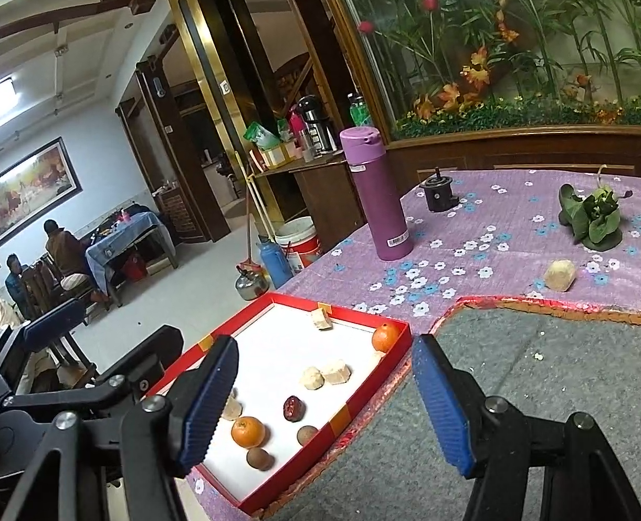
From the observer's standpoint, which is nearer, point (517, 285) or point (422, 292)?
point (517, 285)

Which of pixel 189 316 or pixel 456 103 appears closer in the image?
pixel 456 103

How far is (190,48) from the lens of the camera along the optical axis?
80.54 inches

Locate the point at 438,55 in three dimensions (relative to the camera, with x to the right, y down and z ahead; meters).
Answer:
(0.544, -0.946, 1.203)

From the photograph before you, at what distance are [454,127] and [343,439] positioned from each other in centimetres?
146.4

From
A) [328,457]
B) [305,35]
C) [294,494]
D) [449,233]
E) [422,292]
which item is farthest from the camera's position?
[305,35]

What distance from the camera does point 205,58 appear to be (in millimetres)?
1998

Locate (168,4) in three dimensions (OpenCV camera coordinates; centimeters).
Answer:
(-142.6, -237.4, 205.0)

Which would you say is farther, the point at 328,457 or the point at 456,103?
the point at 456,103

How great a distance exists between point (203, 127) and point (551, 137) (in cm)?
508.1

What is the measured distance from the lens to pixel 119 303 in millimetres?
3151

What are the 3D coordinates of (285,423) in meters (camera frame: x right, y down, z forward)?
(-0.037, 0.168, 0.305)

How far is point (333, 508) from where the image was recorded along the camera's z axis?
0.21 metres

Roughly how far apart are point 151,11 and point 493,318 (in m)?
3.76

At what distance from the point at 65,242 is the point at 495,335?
13.490 feet

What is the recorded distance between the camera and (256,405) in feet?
1.11

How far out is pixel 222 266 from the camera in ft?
10.00

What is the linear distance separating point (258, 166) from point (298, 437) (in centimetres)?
213.8

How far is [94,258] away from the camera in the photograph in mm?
2903

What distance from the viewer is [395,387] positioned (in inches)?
12.06

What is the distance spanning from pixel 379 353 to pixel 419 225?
1.183 ft

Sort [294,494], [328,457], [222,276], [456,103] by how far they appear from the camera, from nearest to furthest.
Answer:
[294,494], [328,457], [456,103], [222,276]

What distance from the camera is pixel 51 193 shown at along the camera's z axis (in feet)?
11.62
